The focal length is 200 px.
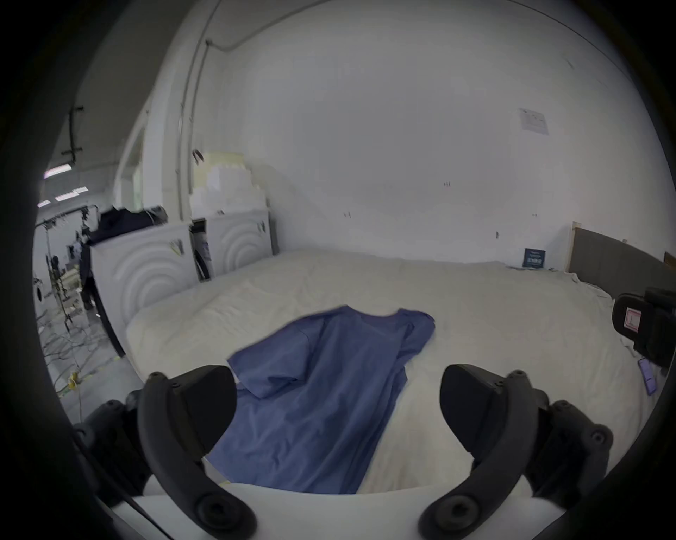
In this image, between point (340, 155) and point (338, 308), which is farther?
point (340, 155)

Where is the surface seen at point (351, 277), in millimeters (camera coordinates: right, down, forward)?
(54, 31, 857)

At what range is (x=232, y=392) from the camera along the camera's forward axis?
0.257 feet

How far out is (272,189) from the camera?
1486 millimetres

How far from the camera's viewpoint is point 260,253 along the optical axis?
137.5 centimetres

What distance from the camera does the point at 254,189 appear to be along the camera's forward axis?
4.328 feet

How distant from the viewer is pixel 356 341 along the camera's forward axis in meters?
0.449

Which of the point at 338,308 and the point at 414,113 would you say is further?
the point at 414,113

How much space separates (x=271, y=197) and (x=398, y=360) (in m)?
1.548

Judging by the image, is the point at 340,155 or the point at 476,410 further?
the point at 340,155

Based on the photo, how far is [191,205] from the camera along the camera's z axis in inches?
37.95

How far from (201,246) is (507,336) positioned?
55.58 inches

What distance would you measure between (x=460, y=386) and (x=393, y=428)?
0.878 feet

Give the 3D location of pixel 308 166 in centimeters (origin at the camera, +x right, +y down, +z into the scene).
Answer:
(-21.7, -75.2, 130.9)

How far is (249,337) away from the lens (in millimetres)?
475

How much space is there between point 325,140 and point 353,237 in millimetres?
715

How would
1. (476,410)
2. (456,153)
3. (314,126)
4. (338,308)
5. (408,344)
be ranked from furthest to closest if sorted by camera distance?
(314,126)
(456,153)
(338,308)
(408,344)
(476,410)

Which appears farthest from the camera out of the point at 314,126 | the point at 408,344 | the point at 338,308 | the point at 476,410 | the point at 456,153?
the point at 314,126

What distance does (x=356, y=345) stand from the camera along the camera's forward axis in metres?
0.436

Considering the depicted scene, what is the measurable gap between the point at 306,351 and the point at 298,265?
2.257ft

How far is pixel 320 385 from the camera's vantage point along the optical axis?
0.324 m

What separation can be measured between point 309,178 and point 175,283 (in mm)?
1101

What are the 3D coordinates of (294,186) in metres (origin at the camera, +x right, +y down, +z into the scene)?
(-0.337, -0.640, 1.405)
